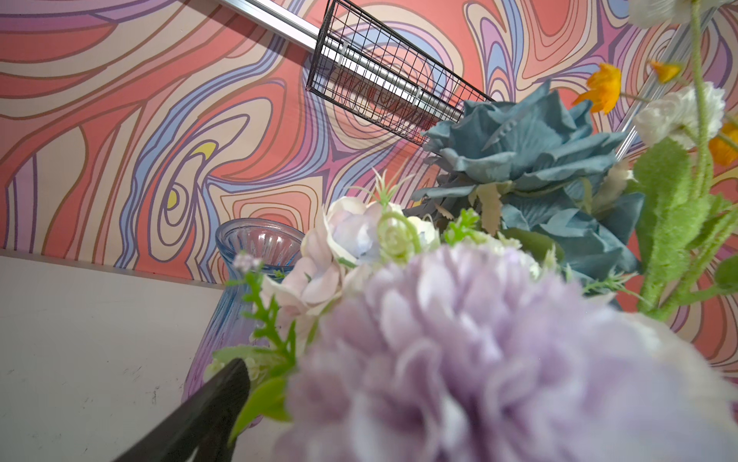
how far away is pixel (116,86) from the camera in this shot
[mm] ~393 mm
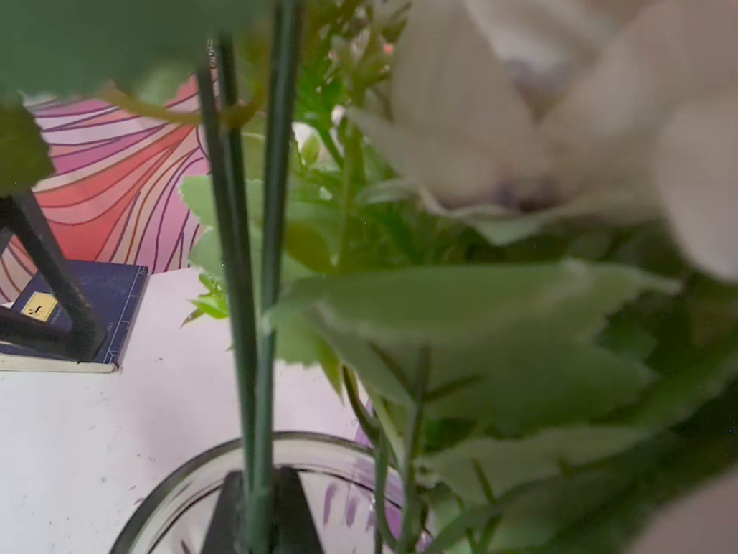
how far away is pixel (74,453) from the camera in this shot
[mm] ~366 mm
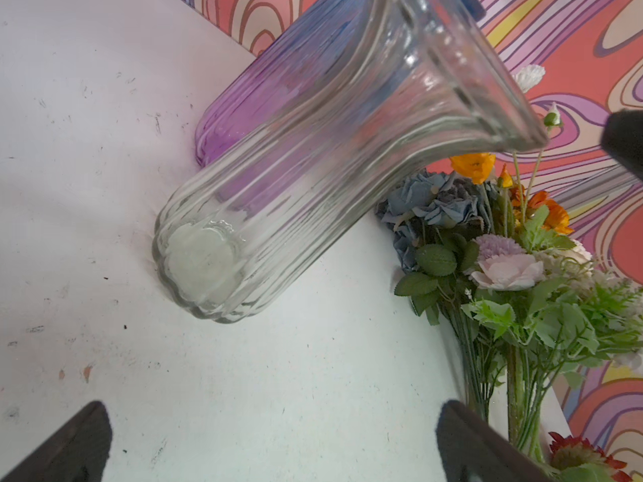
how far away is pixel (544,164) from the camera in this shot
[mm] ~774 mm
